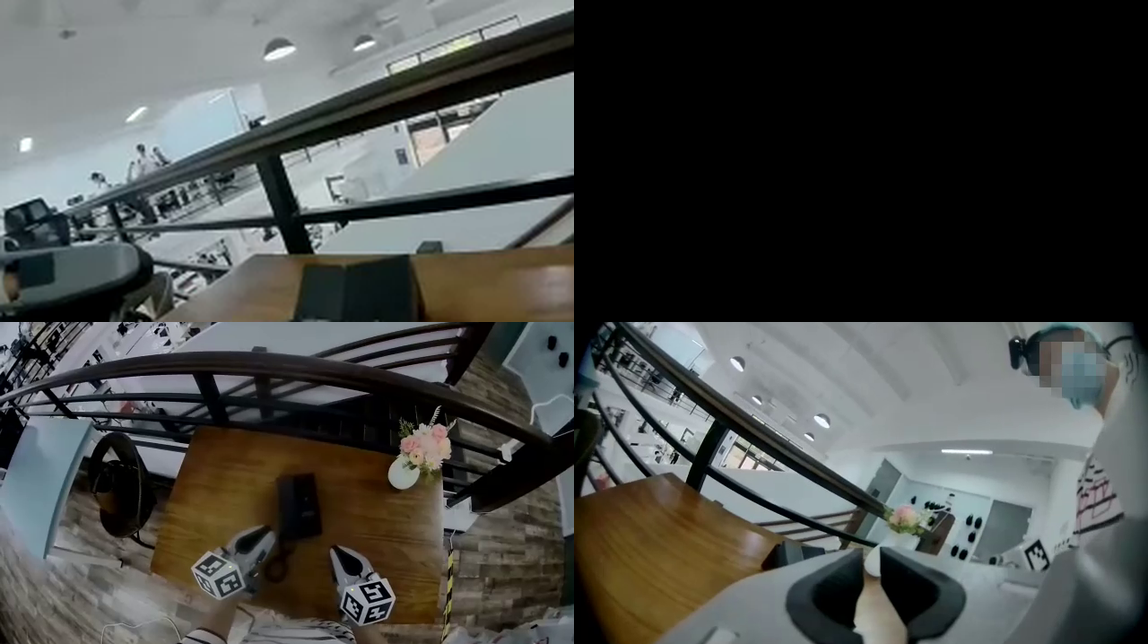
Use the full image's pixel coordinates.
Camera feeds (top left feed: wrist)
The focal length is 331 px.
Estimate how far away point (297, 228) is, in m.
0.834
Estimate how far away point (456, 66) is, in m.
0.476
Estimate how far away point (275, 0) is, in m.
5.195
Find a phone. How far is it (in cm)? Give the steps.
Position in the image: (355, 294)
Edges: (298, 296), (419, 296)
Span in pixels = 419 - 298 = 121 px
True span ≈ 12.9 cm
Distance = focal length * true span / span in pixels = 331 * 12.9 / 121 = 35.3 cm
